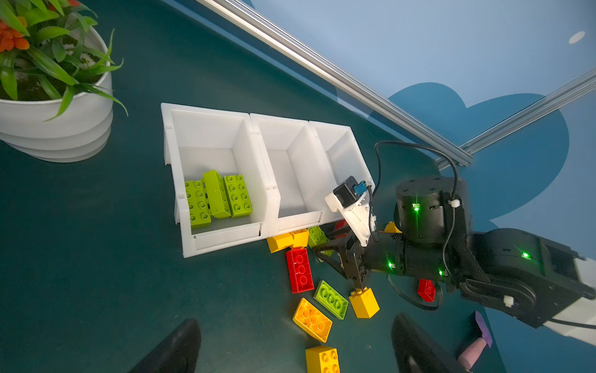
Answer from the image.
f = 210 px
Question: The bins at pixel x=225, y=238 — how far ahead of the fingertips along the approach axis? Give it in centimetres. Number only.
Answer: 17.2

Question: Looking at the image, how far left or right of the fingertips is the bins? Give it in centimetres.
Answer: left: 8.8

